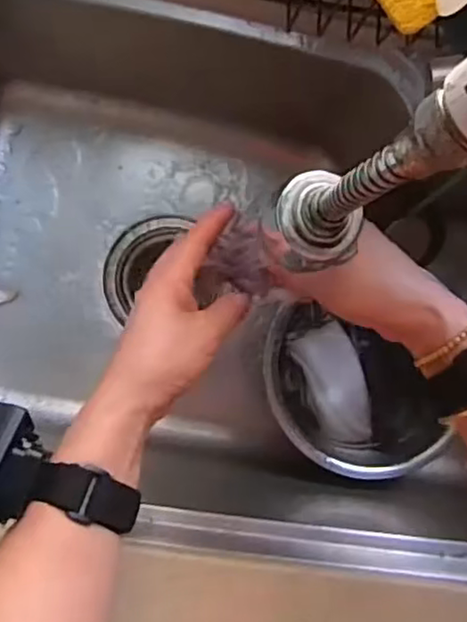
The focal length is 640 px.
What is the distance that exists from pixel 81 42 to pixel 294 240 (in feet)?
1.545

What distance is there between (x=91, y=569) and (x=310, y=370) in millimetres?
387

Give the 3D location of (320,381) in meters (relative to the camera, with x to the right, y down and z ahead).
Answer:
(0.095, 0.074, 0.678)

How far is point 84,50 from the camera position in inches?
26.24

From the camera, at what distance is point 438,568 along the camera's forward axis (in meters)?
0.501

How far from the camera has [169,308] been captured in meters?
0.381

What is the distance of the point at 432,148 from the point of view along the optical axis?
196 millimetres

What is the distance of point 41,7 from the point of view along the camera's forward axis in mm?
640

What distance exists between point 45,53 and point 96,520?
0.510m

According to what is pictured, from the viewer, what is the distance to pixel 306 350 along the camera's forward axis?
2.206 ft

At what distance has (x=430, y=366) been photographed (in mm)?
368

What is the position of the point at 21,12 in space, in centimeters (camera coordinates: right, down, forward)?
(-20.7, -29.7, 63.7)

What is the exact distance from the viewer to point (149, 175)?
2.330ft

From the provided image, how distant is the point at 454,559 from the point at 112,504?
31.0cm

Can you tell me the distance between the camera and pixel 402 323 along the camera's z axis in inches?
14.44

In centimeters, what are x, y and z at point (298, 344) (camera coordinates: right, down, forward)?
(7.1, 3.4, 67.2)
